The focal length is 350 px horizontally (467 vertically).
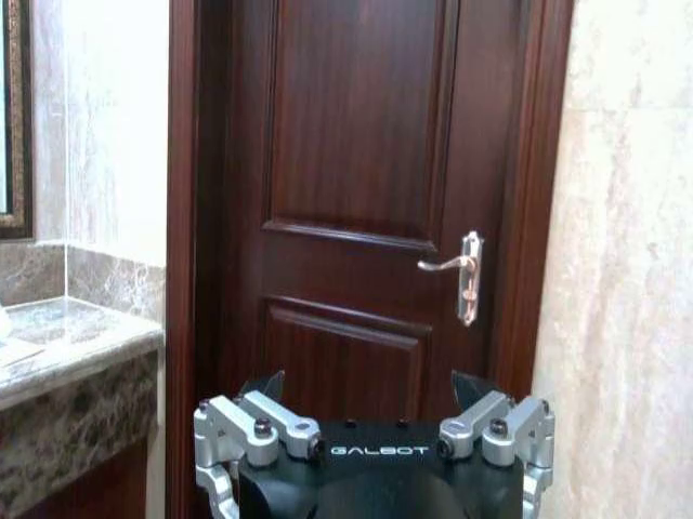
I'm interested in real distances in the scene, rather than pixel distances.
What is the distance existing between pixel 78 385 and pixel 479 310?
81.8 centimetres

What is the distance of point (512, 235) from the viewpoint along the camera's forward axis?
1.965 feet

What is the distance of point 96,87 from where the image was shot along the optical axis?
94.2 centimetres

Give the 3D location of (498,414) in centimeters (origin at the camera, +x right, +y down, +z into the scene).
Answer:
(6.1, 4.6, 14.2)

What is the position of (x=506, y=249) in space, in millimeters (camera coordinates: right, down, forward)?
(281, -18, 622)

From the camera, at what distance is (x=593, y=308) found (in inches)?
22.58

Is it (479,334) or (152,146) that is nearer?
(479,334)

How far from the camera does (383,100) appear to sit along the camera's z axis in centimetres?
77.5

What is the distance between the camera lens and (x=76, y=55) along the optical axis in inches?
37.92

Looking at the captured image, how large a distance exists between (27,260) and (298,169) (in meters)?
0.71

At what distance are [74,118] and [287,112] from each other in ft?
2.02

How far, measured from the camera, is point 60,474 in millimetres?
704

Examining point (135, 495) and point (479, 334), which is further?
point (135, 495)

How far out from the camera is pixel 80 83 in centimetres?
96.1

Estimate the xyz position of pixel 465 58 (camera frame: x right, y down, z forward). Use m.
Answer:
(0.238, -0.309, 0.712)

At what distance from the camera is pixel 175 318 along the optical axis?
2.820 ft

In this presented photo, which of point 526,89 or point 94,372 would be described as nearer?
point 526,89

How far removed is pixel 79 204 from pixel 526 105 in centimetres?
111.1

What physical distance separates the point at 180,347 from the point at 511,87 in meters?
0.86

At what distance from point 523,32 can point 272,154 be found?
1.865 ft

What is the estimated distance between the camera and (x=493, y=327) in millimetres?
647

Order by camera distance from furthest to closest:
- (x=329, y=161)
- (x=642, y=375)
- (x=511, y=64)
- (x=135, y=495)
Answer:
(x=135, y=495) → (x=329, y=161) → (x=511, y=64) → (x=642, y=375)

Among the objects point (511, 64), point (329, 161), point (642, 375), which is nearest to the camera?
point (642, 375)
